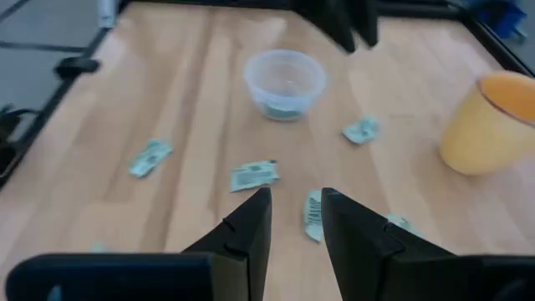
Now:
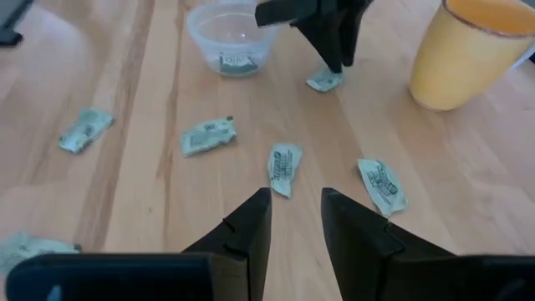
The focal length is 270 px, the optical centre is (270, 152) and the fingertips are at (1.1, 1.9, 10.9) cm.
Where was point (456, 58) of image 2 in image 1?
[484, 134]
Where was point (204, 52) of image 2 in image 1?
[253, 94]
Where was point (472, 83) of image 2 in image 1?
[498, 157]
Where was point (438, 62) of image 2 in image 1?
[467, 134]
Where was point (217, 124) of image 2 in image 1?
[261, 166]
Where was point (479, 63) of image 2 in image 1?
[505, 142]
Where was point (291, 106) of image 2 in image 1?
[327, 155]
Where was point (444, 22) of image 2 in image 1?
[476, 100]
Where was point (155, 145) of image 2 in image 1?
[206, 179]
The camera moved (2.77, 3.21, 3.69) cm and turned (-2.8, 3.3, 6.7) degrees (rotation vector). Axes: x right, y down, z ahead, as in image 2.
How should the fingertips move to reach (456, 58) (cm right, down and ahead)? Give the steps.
In image 1: (484, 134)
Lens distortion: small
Corrected for the turn = (484, 134) rotated by (2.8, -3.3, -6.7) degrees = (457, 99)
Parallax in y = 99 - 58 = 41 px
Pixels from centre = 99 - 152 = -53 px
Depth = (focal length * move down - pixels from centre * move ahead) / parallax = (270 * 3.21 - (-53) * 3.69) / 41 = (866.7 - (-195.57)) / 41 = 1062.27 / 41 = 25.9 cm
Right of the camera ~ 18.1 cm
Down from the camera ~ -9.2 cm
From the fingertips = (right, down, depth) - fingertips = (18.1, -9.2, 25.9) - (1.1, 1.9, 10.9) = (17.0, -11.1, 15.0) cm
Would the fingertips close on that exact spot? no
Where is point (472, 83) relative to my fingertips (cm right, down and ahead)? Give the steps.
In image 1: (498, 157)
Lens distortion: small
Corrected for the turn = (498, 157) rotated by (2.8, -3.3, -6.7) degrees = (471, 119)
Parallax in y = 119 - 83 = 36 px
Pixels from centre = 119 - 152 = -33 px
Depth = (focal length * move down - pixels from centre * move ahead) / parallax = (270 * 3.21 - (-33) * 3.69) / 36 = (866.7 - (-121.77)) / 36 = 988.47 / 36 = 27.5 cm
Right of the camera ~ 20.9 cm
Down from the camera ~ -7.2 cm
From the fingertips = (right, down, depth) - fingertips = (20.9, -7.2, 27.5) - (1.1, 1.9, 10.9) = (19.8, -9.1, 16.6) cm
Would the fingertips close on that exact spot? no
